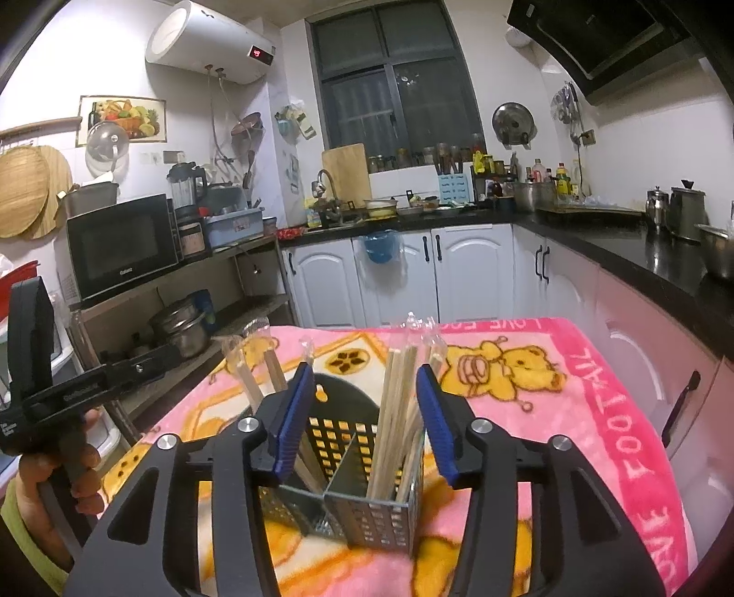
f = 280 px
- the perforated metal utensil holder at pixel (367, 519) range from camera: 17 centimeters
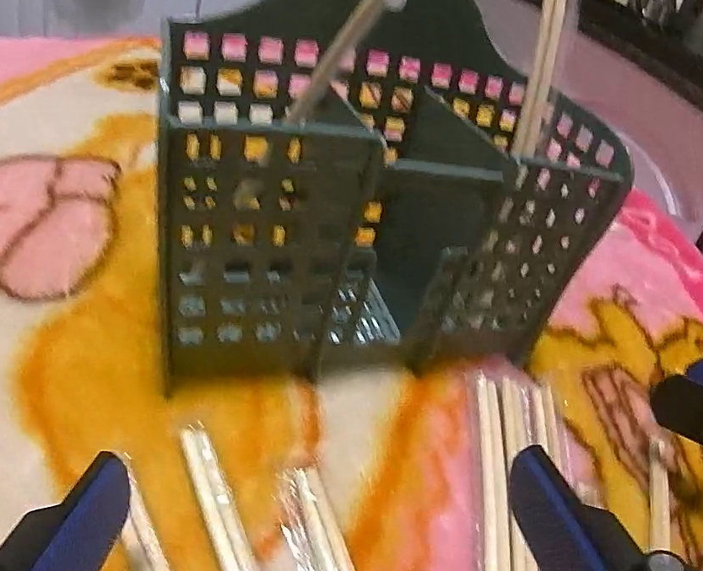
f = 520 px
- the point at (316, 150) range from camera: 14 centimeters
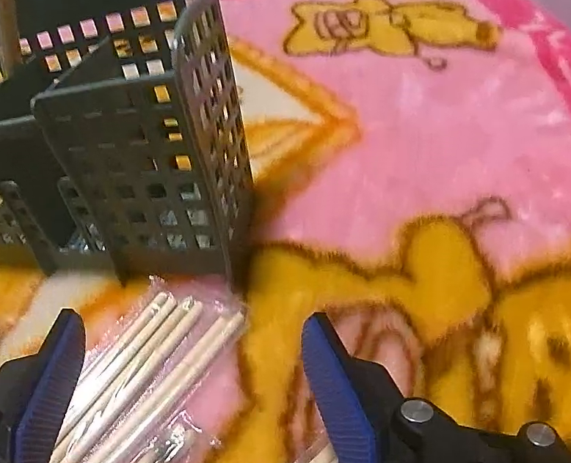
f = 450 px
- the holder at pixel (94, 153) range from camera: 17 centimeters
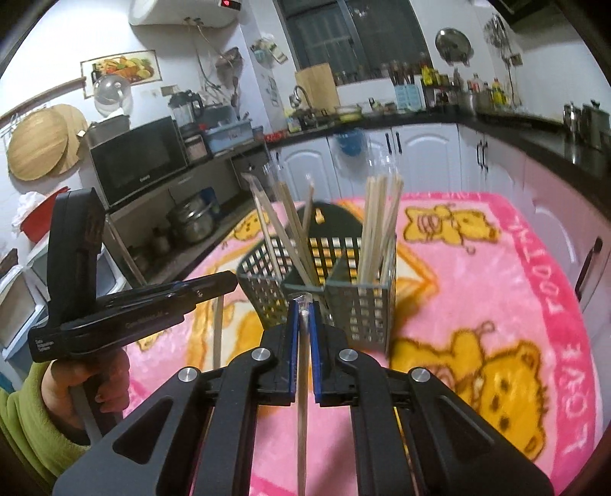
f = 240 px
- the point at (401, 112) range from camera: 132 centimeters
